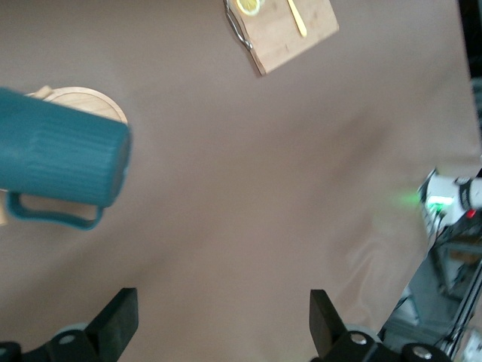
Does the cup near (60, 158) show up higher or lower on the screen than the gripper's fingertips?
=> Higher
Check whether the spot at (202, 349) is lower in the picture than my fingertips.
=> Yes
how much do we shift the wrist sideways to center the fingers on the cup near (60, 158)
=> Left 12.6cm
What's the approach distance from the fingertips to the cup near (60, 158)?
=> 5.8cm
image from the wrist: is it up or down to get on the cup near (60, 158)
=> Up
